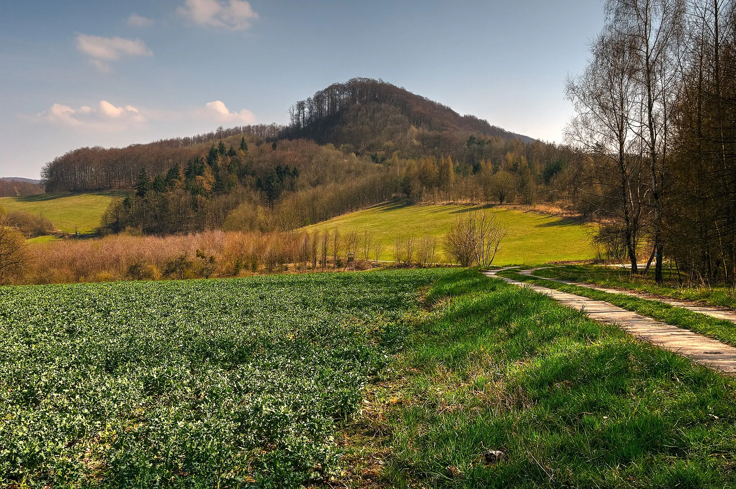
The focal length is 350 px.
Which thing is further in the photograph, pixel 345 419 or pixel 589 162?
pixel 589 162

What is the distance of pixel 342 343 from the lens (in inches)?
426

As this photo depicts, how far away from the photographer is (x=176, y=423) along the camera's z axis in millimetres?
5676

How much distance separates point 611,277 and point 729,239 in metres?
6.82

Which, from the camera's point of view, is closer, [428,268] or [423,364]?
[423,364]

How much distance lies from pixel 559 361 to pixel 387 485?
144 inches

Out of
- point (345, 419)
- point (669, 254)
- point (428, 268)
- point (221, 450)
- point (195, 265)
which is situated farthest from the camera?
point (195, 265)

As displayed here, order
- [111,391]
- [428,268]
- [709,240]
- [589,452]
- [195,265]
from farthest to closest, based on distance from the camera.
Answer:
[195,265] > [428,268] > [709,240] > [111,391] > [589,452]

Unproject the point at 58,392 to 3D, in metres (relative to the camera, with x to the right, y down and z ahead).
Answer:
(-6.90, 3.29, 7.86)

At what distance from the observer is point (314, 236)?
2603 inches

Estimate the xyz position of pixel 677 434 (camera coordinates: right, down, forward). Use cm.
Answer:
(333, 205, 379)

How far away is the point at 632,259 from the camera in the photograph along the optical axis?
66.3ft

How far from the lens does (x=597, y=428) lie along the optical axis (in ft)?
13.6

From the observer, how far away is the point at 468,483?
372 cm

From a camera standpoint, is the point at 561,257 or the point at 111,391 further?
the point at 561,257

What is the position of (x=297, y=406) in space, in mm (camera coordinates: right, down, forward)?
(-1220, 2783, 6059)

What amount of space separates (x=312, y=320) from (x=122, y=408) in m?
7.62

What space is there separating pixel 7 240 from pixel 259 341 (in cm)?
4644

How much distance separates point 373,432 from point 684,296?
12.8m

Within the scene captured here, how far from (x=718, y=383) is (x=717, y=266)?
1833 centimetres

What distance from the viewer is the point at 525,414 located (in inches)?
186

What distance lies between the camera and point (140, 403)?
6.88m

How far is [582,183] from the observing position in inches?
810
